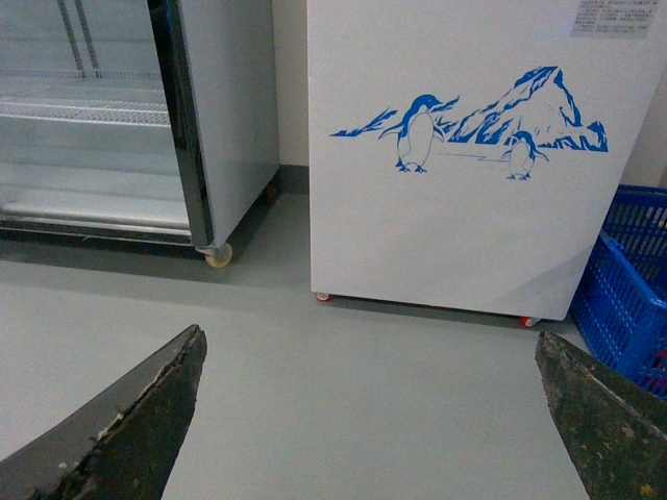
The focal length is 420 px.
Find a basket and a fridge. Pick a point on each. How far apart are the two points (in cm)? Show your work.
Basket: at (619, 304), depth ≈ 69.0 cm
Fridge: at (475, 124), depth ≈ 63.3 cm
Offset across the image ≈ 38.5 cm
Depth offset = 69.0 - 63.3 = 5.7 cm
Distance = √(offset across the image² + depth offset²) = √(38.5² + 5.7²) = 38.9 cm
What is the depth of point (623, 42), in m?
0.55
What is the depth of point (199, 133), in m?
0.75
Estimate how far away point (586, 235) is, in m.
0.70
